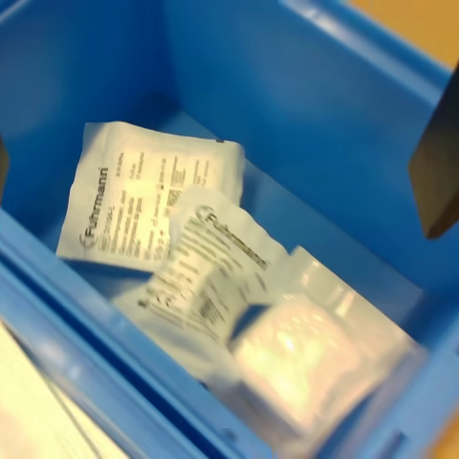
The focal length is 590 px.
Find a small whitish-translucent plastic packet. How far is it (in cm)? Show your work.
Position in the image: (320, 349)
Edge pixels: (257, 320), (356, 404)
Apparent size = sqrt((356 - 257)**2 + (404 - 320)**2) = 130 px
True size ~ 5.4 cm
Distance from the camera = focal length * true size / apparent size = 590 * 5.4 / 130 = 24.5 cm
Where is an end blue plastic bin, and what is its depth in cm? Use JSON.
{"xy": [326, 99], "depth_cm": 24.5}
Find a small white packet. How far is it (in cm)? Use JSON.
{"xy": [135, 171], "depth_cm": 29.1}
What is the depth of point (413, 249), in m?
0.28
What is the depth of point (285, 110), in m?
0.27
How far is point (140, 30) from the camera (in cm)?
29.0
